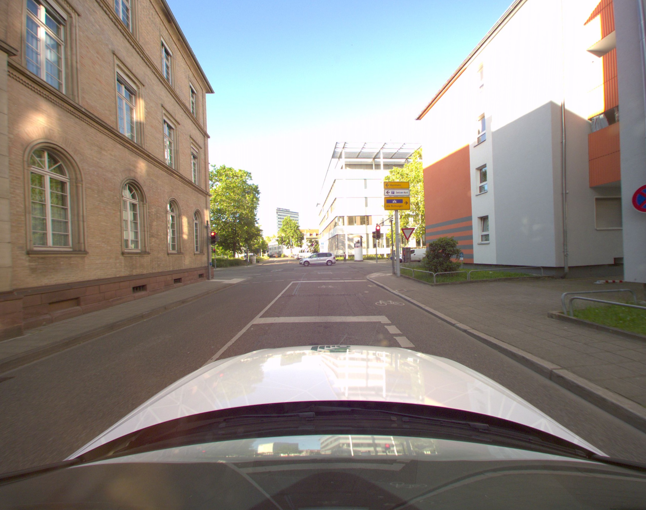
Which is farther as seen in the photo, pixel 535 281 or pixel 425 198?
pixel 425 198

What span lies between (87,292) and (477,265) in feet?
57.5

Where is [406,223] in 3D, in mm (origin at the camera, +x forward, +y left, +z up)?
(34853, -11395, 4256)

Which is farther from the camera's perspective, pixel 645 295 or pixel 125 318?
pixel 125 318

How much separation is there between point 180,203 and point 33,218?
764cm

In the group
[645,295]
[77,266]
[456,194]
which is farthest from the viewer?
[456,194]

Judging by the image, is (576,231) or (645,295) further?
(576,231)

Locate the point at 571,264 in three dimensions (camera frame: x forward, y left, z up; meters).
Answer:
(9.81, -9.90, -0.44)

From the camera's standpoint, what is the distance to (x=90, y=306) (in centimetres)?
711

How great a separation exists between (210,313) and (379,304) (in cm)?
502

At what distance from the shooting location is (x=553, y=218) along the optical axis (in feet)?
32.1

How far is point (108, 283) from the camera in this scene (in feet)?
25.8

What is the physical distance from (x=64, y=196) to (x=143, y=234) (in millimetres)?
3092

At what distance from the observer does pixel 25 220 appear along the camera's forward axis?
18.5ft

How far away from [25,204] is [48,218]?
82 centimetres

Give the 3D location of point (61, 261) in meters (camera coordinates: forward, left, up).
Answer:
(6.45, 7.09, -0.21)

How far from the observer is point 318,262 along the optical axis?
101 ft

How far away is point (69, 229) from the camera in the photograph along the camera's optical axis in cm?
699

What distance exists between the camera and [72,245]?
7.00 meters

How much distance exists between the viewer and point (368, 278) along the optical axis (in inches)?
574

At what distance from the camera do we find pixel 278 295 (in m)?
9.36

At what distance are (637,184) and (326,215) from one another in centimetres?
6418

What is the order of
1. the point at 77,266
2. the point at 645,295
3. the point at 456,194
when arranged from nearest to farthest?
the point at 645,295 → the point at 77,266 → the point at 456,194
